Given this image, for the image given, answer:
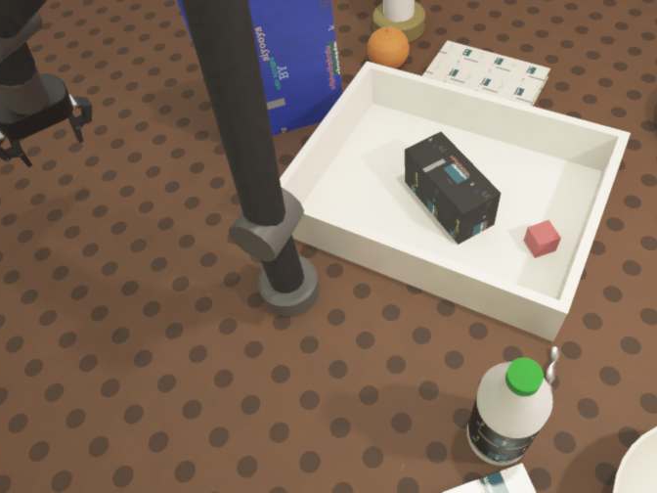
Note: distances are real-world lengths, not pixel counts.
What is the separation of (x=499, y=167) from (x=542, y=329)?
0.893 ft

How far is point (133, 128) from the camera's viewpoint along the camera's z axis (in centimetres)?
96.8

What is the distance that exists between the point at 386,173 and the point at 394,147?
5.5cm

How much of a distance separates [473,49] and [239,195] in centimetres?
59.5

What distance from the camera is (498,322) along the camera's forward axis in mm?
693

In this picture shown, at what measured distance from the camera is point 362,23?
106.0 cm

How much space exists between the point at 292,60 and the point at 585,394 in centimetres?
58.8

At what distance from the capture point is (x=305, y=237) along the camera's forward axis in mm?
780

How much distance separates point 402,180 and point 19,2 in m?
0.529

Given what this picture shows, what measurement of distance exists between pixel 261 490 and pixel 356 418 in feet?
0.422

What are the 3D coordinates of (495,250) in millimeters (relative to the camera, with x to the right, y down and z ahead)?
(224, 6, 747)

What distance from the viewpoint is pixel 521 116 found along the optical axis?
0.797 m

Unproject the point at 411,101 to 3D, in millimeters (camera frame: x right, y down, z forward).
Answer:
(131, -230, 884)

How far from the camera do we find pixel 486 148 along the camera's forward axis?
2.788ft

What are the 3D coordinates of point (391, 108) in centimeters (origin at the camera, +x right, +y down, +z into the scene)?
(10.4, -22.7, 91.9)

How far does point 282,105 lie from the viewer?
87.6 centimetres

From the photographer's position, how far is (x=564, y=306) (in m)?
0.613

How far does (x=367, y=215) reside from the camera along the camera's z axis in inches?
31.71
